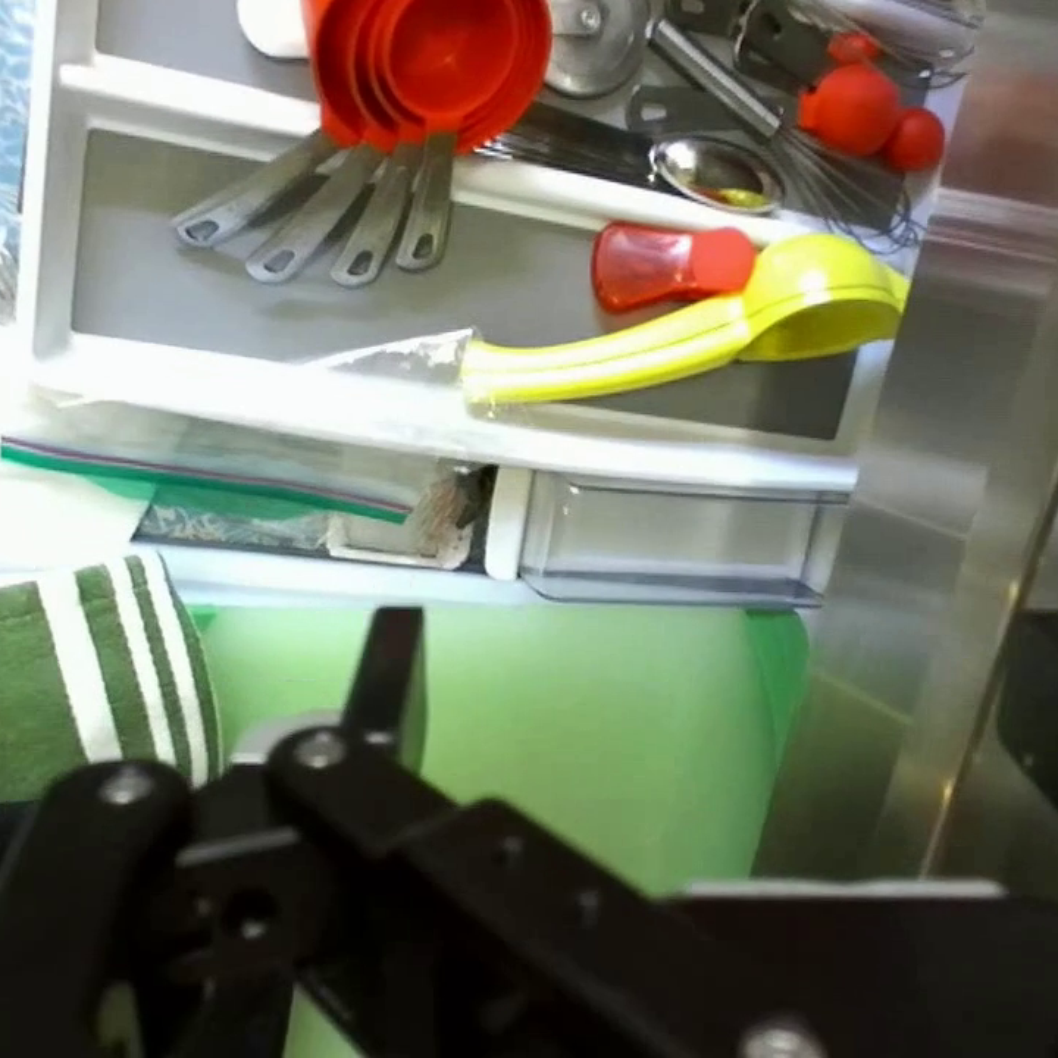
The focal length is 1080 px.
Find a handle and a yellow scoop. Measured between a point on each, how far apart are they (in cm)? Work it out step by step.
Handle: pixel (232, 207), depth ≈ 44.2 cm
Yellow scoop: pixel (814, 306), depth ≈ 48.8 cm
Offset in the image plane ≈ 25.3 cm
Depth offset = 48.8 - 44.2 = 4.6 cm
Straight-line distance = sqrt(offset in the image plane^2 + depth offset^2) = sqrt(25.3^2 + 4.6^2) = 25.7 cm
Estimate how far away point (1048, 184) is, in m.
0.276
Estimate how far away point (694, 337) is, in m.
0.503
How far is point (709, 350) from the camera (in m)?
0.502
